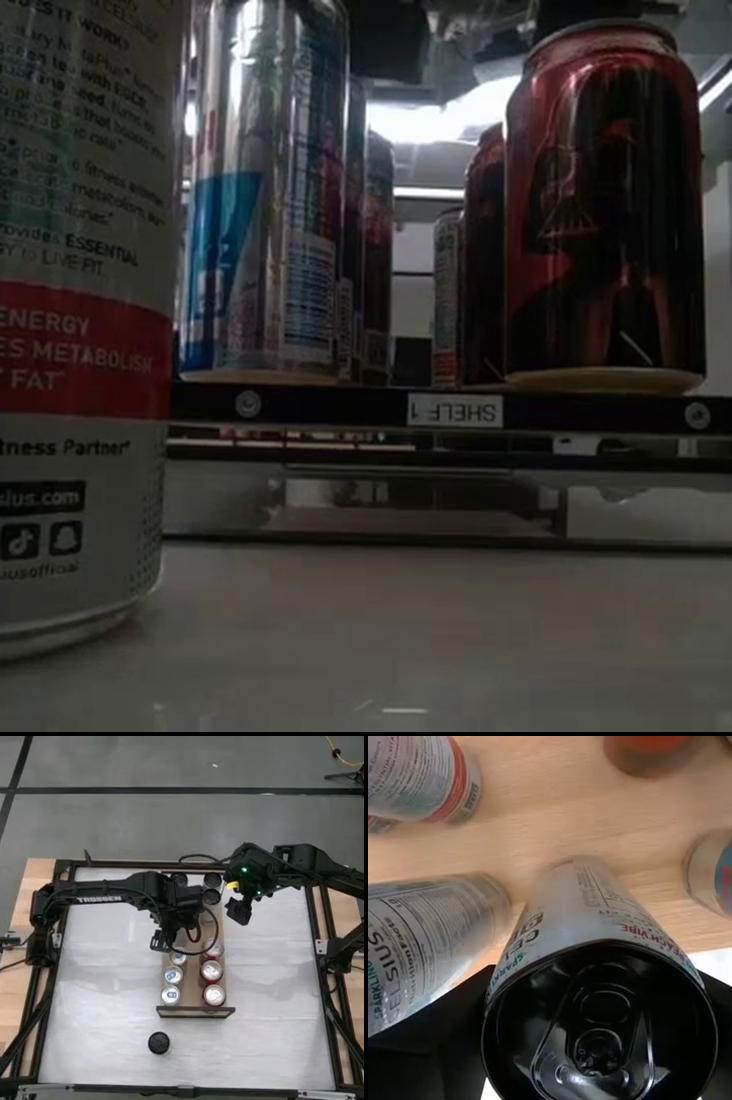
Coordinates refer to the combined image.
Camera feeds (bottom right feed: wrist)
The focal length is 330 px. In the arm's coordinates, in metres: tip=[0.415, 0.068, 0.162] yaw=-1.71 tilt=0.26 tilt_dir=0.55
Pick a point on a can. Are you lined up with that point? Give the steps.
Can: pixel (599, 1009)
Going straight down, the gripper lands at: (579, 979)
Gap right in the image: about 0.008 m
Gap up in the image: about 0.004 m
Image right, in the arm's axes = (cos(yaw), sin(yaw)) = (cos(-1.71), sin(-1.71)) = (-0.139, -0.990)
Image up, in the arm's axes = (-sin(yaw), cos(yaw)) = (0.990, -0.139)
Move = gap right * image right + gap up * image up = 0.008 * (-0.139, -0.990) + 0.004 * (0.990, -0.139) = (0.003, -0.008) m
Target = tip + move = (0.415, 0.068) + (0.003, -0.008) = (0.418, 0.060) m
Distance to move = sqrt(0.003^2 + (-0.008)^2) = 0.009 m
Lined up (within 0.02 m)? 0.009 < 0.02, so yes
